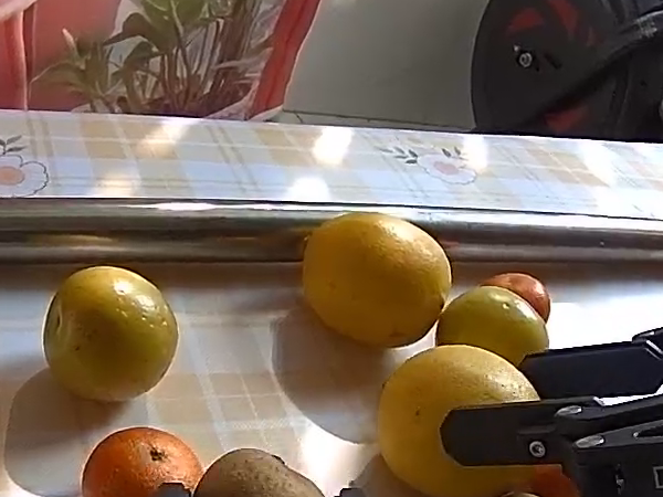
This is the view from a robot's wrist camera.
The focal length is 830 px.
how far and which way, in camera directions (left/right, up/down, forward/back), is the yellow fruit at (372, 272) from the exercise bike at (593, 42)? left by 503mm, down by 420mm and back by 893mm
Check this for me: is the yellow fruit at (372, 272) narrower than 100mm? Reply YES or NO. YES
